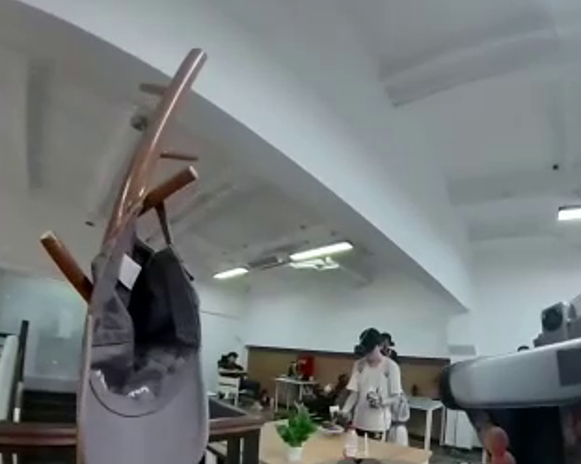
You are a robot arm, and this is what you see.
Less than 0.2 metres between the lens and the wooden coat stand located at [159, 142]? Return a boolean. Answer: false
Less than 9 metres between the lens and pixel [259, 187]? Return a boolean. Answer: true
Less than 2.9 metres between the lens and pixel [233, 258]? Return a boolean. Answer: false
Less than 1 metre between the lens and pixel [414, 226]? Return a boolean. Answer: false
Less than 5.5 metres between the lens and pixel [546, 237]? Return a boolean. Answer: true
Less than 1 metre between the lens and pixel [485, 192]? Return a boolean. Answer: false
